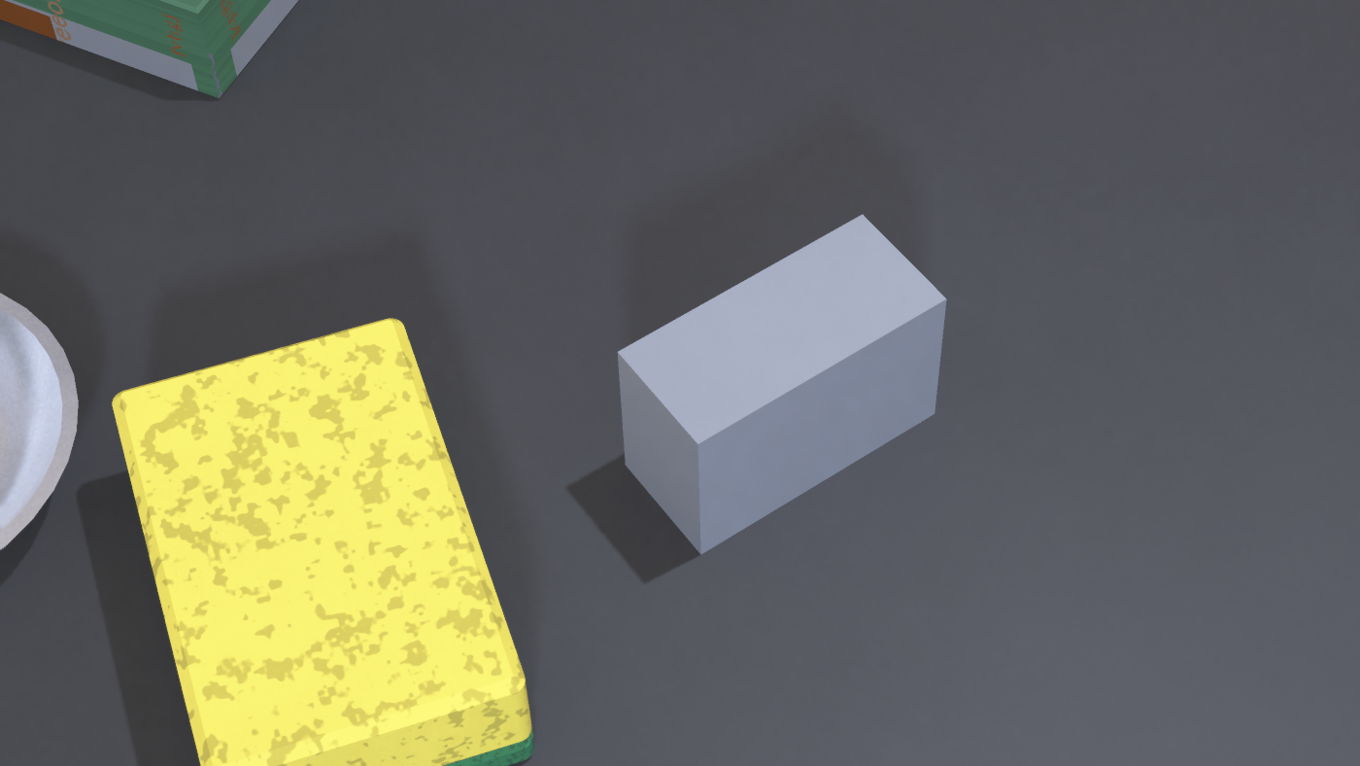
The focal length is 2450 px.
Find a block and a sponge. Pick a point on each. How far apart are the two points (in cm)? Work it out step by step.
Block: at (781, 381), depth: about 44.1 cm
Sponge: at (322, 562), depth: about 43.1 cm
Offset across the image: about 8.7 cm
Depth offset = 44.1 - 43.1 = 1.0 cm
Distance = sqrt(offset across the image^2 + depth offset^2) = sqrt(8.7^2 + 1.0^2) = 8.8 cm
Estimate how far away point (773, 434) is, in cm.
44.7
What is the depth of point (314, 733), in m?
0.41
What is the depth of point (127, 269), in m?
0.51
